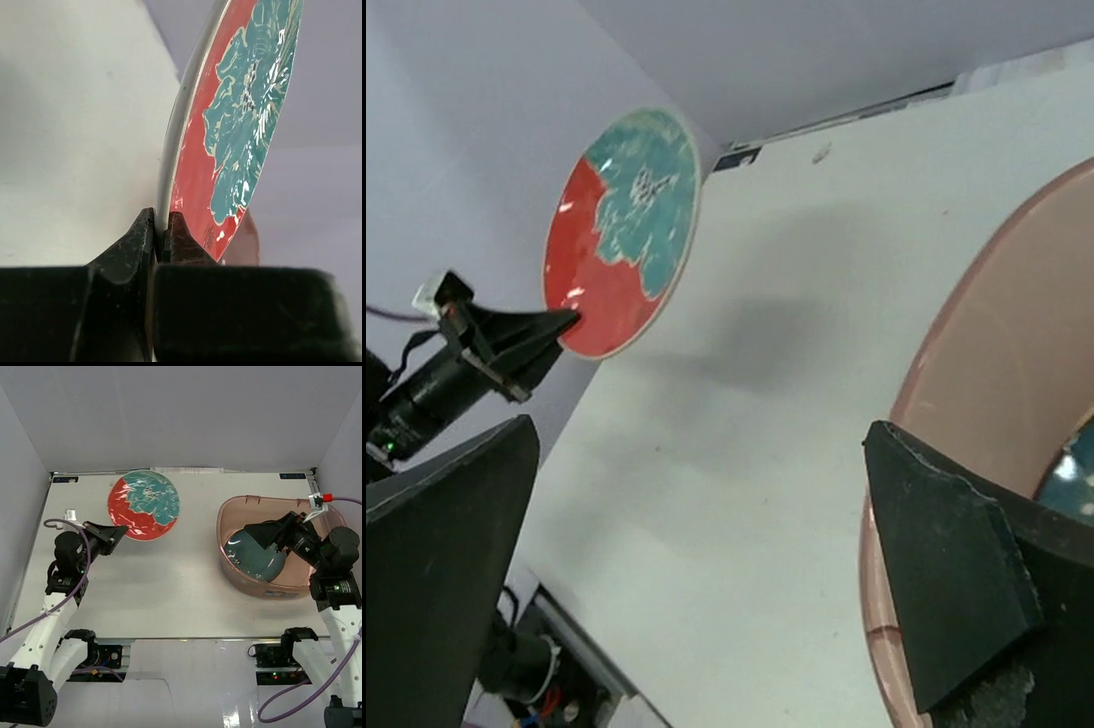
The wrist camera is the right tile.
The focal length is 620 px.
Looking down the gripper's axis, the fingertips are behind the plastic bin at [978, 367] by 131 mm.
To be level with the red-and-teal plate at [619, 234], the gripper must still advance 329 mm.
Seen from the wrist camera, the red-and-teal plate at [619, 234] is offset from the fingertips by 87 mm left.
